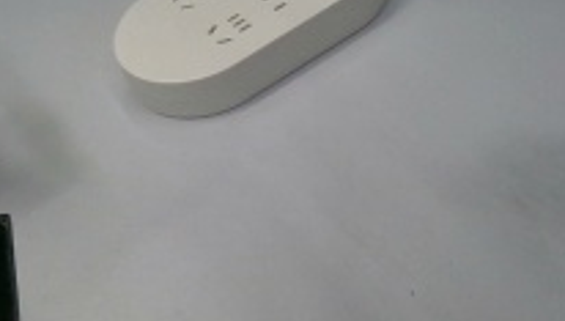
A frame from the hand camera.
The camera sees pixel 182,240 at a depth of 12 in.
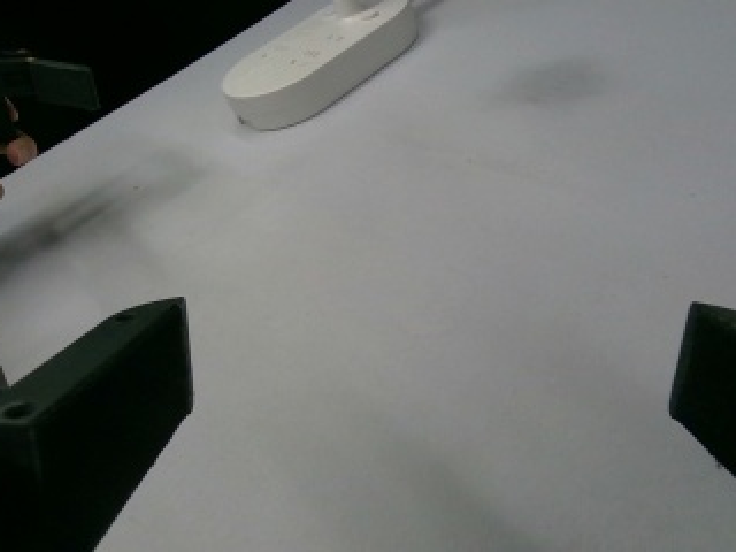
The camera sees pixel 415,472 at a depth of 7 in.
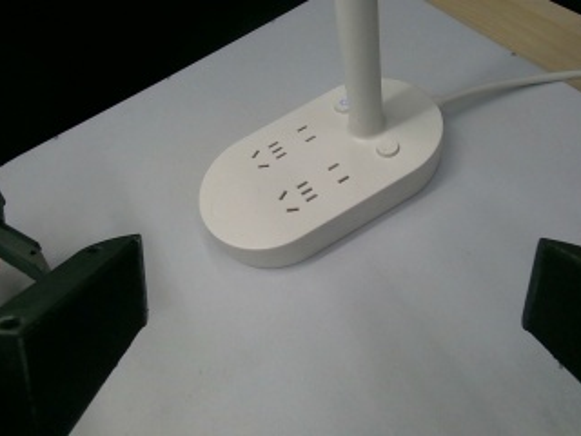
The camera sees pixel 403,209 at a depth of 11 in.
